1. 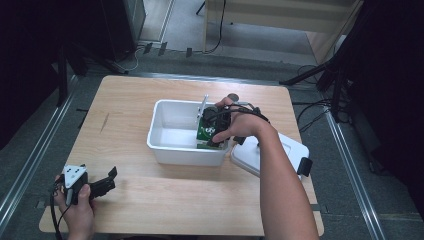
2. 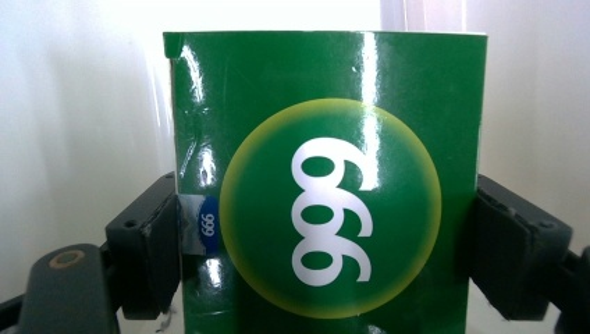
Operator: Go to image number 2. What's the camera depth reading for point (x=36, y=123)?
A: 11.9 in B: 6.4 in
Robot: B
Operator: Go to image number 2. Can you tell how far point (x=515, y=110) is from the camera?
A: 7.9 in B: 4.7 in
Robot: A
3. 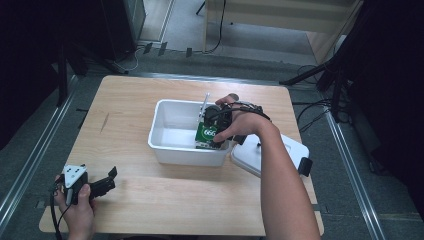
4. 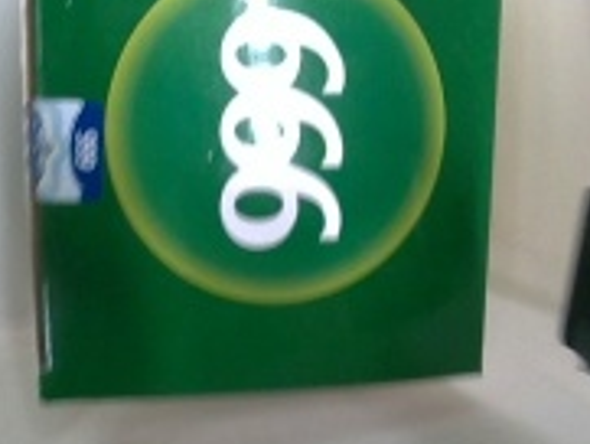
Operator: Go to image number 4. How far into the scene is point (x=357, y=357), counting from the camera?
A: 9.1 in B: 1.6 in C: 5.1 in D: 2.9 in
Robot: C
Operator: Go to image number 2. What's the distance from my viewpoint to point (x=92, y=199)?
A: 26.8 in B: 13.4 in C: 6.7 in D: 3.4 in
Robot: C
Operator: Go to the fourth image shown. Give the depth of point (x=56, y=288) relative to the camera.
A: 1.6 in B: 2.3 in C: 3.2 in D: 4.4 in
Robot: D
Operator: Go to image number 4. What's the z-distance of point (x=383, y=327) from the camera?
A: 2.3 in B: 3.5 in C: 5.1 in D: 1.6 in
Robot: C
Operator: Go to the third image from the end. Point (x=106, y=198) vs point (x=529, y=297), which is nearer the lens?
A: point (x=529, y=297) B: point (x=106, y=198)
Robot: A
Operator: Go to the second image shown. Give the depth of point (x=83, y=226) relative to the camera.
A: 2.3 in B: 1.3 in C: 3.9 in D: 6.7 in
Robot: D
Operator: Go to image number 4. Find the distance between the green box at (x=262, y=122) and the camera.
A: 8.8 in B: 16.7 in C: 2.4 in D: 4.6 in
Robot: D
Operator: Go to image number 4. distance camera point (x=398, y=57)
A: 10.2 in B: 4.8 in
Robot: B
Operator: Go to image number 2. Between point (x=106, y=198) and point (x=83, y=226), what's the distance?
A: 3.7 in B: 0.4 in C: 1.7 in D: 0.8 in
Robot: D
